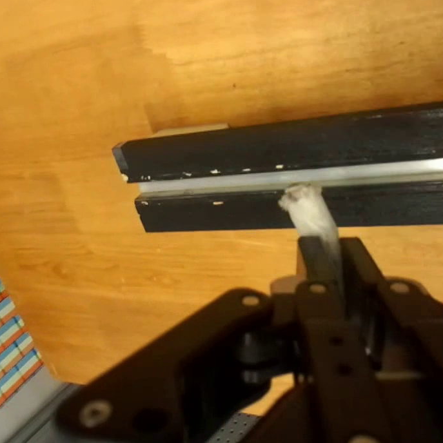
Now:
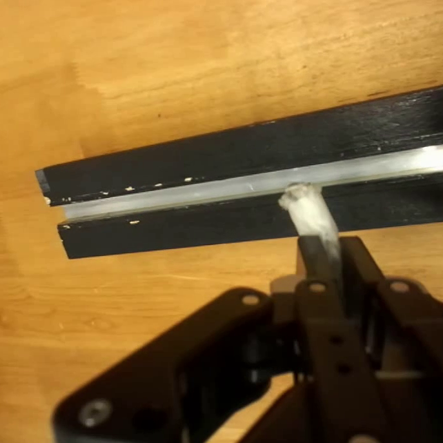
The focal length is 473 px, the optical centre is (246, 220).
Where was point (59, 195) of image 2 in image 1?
[138, 173]
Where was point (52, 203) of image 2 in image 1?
[130, 180]
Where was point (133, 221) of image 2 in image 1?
[217, 202]
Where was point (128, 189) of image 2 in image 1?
[213, 172]
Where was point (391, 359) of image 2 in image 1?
on the gripper
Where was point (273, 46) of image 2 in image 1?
[368, 18]
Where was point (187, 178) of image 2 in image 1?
[279, 166]
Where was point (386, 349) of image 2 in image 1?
on the gripper
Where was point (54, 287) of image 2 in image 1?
[115, 245]
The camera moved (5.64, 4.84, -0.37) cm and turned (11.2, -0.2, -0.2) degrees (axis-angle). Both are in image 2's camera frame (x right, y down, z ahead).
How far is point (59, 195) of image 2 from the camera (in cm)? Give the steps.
Same point in image 1: (138, 173)
Lens distortion: small
With the camera's turn undone = (138, 173) rotated by (-11.2, 0.2, 0.2) degrees = (140, 265)
Disparity in x = 140 - 59 = 81 px
Pixels from centre = 140 - 246 = -106 px
Depth = (focal length * move right - pixels from centre * move ahead) / disparity = (473 * 5.64 - (-106) * (-0.37)) / 81 = (2667.72 - 39.22) / 81 = 2628.5 / 81 = 32.5 cm
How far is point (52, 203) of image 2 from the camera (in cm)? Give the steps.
Same point in image 1: (130, 180)
Lens distortion: small
With the camera's turn undone = (130, 180) rotated by (-11.2, 0.2, 0.2) degrees = (131, 272)
Disparity in x = 131 - 52 = 79 px
Pixels from centre = 131 - 246 = -115 px
Depth = (focal length * move right - pixels from centre * move ahead) / disparity = (473 * 5.64 - (-115) * (-0.37)) / 79 = (2667.72 - 42.55) / 79 = 2625.17 / 79 = 33.2 cm
